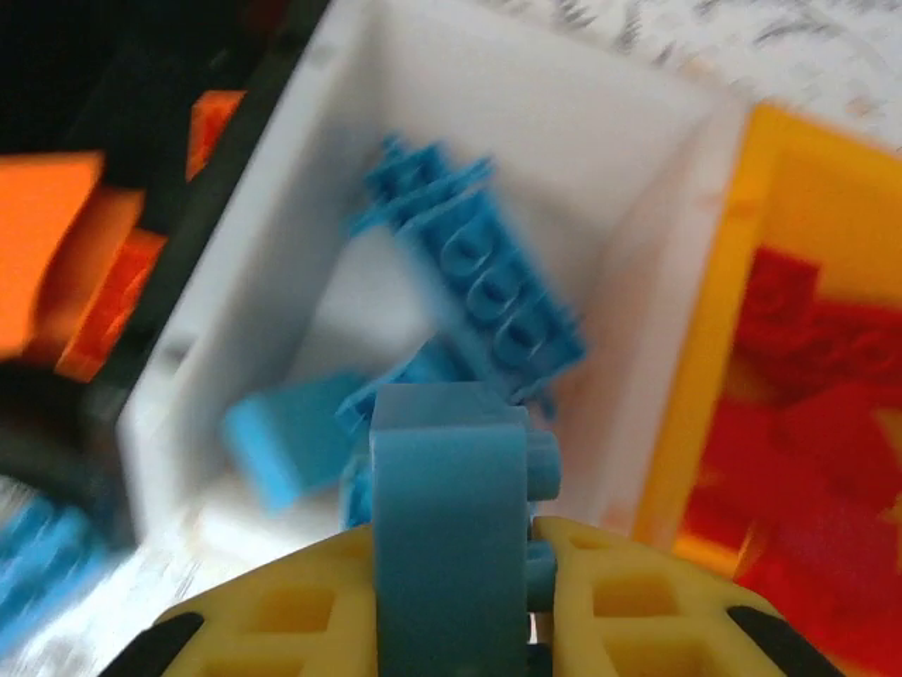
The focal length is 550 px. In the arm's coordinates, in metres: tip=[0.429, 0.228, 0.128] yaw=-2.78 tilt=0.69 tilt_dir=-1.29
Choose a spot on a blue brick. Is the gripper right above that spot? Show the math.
Blue brick: at (286, 440)
Where the gripper would land: (462, 547)
Error right in the picture ≈ -0.045 m
Error up in the picture ≈ 0.023 m
Picture right, in the arm's axes = (cos(yaw), sin(yaw)) = (cos(-2.78), sin(-2.78)) = (-0.935, -0.354)
Picture up, in the arm's axes = (-sin(yaw), cos(yaw)) = (0.354, -0.935)
Move = error right · picture right + error up · picture up = -0.045 · (-0.935, -0.354) + 0.023 · (0.354, -0.935) = (0.050, -0.006) m
Goal = tip + move = (0.429, 0.228) + (0.050, -0.006) = (0.479, 0.222) m
Distance to move = √(0.050² + (-0.006)²) = 0.050 m
Lined up (within 0.02 m)? 0.050 ≥ 0.02, so no
